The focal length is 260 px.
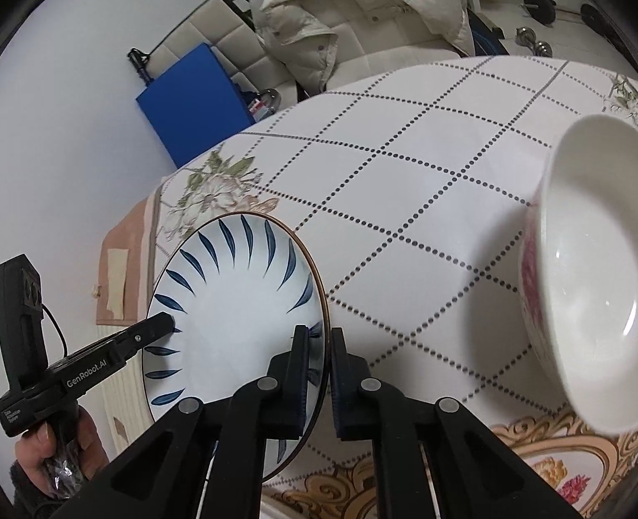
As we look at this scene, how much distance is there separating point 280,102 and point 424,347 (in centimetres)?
76.5

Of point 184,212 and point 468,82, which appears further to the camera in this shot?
point 184,212

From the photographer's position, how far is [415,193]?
6.07 inches

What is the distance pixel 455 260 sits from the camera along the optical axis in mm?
137

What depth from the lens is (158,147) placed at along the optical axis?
63.5cm

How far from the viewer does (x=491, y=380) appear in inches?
4.44

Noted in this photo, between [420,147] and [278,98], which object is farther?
[278,98]

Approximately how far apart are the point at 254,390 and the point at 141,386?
362mm

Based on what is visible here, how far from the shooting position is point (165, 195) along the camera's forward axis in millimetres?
311

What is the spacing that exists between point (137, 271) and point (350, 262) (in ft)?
1.109

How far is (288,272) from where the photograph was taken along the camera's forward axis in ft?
0.500

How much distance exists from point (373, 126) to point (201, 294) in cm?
18.8

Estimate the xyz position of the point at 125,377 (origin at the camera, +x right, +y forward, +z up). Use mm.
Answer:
(-344, 319, -206)

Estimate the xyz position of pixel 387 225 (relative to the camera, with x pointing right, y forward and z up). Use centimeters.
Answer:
(4.4, 16.0, 2.2)

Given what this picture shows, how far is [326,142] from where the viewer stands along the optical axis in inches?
7.59

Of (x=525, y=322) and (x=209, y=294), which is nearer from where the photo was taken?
(x=525, y=322)

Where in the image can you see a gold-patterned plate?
[567, 464]

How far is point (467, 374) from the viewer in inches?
4.75
